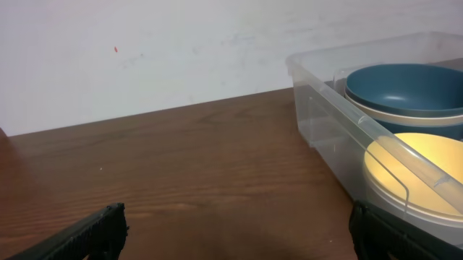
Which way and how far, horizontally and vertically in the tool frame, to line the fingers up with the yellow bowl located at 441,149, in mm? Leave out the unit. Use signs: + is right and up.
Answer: (+231, -60)
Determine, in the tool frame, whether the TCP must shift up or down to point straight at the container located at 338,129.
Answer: down
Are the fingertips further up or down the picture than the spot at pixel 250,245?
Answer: up
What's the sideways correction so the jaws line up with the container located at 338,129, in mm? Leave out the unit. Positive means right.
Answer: +121
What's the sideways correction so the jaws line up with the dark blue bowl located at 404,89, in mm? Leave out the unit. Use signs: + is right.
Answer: +290
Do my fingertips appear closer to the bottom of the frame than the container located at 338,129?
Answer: yes
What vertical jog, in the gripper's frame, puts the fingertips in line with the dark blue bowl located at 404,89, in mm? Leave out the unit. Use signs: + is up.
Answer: -40
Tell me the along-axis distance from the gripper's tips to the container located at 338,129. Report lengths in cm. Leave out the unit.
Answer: 17.2
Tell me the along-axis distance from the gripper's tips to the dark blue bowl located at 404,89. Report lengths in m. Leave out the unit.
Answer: 0.316
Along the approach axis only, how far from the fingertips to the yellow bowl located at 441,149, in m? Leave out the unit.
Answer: 0.152
